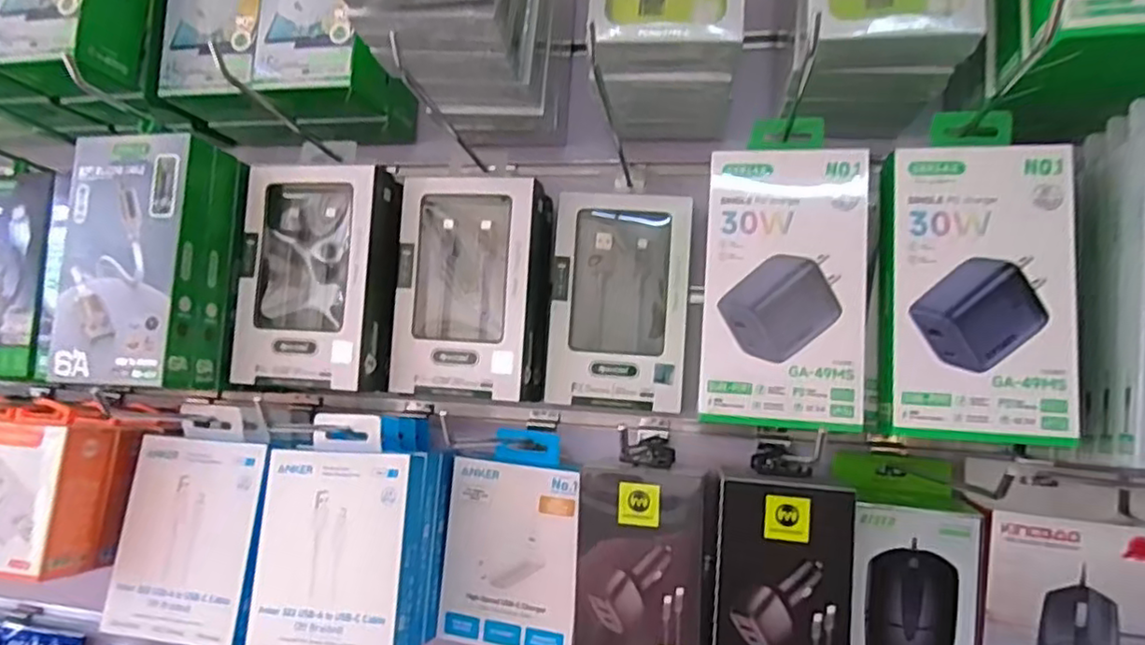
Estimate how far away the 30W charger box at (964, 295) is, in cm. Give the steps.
Opposite edges: (975, 146), (975, 441)
True size: about 16.6 cm
Size in pixels = 441 - 146 = 295 px
Focal length: about 650 px
Distance from the camera = focal length * true size / size in pixels = 650 * 16.6 / 295 = 36.6 cm
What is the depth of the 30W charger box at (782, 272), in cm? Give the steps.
Opposite edges: (786, 150), (780, 426)
True size: about 16.6 cm
Size in pixels = sqrt((786 - 780)^2 + (426 - 150)^2) = 276 px
Distance from the camera = focal length * true size / size in pixels = 650 * 16.6 / 276 = 39.1 cm
